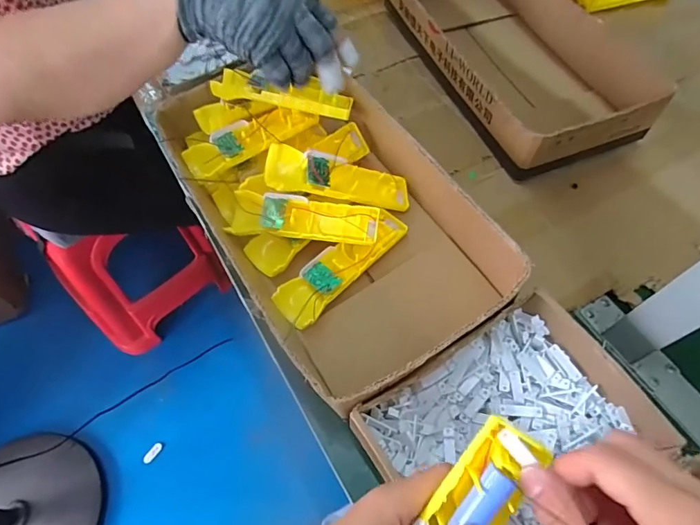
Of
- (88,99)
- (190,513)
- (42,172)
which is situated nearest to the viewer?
(88,99)

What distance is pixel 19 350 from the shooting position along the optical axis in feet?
3.86

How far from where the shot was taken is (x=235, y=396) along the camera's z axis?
3.734ft

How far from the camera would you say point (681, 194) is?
1.728ft

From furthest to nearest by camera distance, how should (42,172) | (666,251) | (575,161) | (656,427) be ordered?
(42,172) > (575,161) > (666,251) > (656,427)

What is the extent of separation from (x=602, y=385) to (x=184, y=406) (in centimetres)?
98.2

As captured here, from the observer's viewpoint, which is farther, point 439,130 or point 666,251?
point 439,130

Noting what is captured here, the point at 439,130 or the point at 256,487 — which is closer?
the point at 439,130

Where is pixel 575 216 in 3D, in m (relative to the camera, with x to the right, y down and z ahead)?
(0.271, -0.055, 0.533)

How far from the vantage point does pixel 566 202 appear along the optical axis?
54.3 centimetres

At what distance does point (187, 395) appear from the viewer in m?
1.10

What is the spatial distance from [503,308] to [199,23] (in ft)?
1.18

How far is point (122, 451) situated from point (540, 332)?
3.343ft

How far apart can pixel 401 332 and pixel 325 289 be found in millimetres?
102

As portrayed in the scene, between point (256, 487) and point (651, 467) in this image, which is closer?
point (651, 467)

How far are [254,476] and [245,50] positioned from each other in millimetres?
1057

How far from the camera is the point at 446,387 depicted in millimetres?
412

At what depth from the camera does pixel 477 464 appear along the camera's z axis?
0.27 meters

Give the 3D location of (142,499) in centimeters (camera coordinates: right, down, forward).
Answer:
(-49.2, 56.1, 104.7)

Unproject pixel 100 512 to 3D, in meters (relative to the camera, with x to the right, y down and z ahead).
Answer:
(-0.567, 0.566, 1.004)

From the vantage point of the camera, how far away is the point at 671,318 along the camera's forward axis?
1.230 feet

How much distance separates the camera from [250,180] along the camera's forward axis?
19.08 inches

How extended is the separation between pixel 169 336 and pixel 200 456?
0.33 meters
